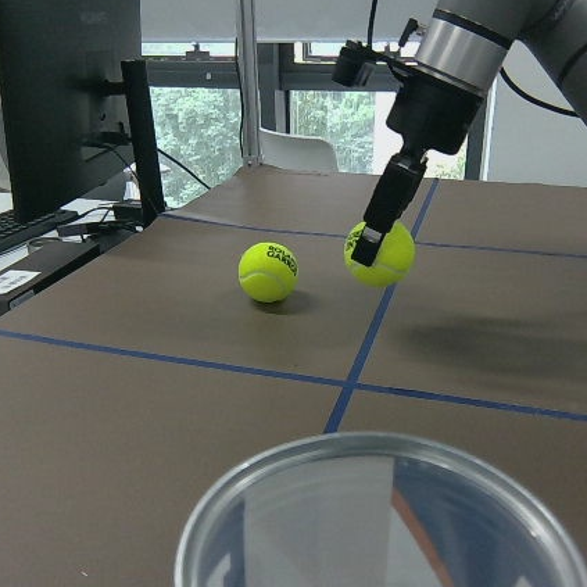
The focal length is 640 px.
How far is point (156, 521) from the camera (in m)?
0.426
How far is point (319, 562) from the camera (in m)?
0.194
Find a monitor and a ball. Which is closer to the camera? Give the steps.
Monitor: pixel (75, 96), depth ~ 98.4 cm
Ball: pixel (267, 269), depth ~ 71.0 cm
Compare the depths: 71.0 < 98.4
Closer to the camera: ball
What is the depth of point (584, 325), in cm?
68.9
